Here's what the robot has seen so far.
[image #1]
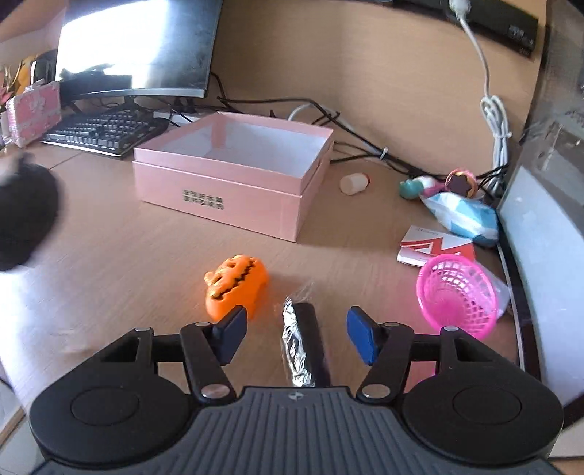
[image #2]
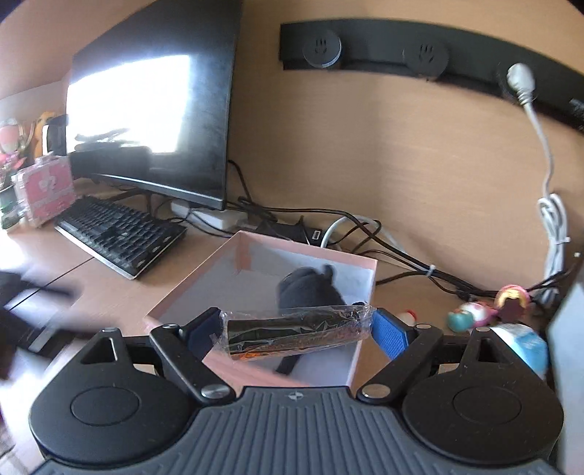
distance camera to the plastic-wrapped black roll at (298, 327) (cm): 12.4
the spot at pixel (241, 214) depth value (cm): 52.7
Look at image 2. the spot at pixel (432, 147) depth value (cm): 32.9
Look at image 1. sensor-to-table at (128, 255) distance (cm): 22.0
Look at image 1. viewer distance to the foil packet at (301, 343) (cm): 15.4
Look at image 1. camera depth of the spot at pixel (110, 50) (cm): 40.2
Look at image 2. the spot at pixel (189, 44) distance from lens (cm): 31.5
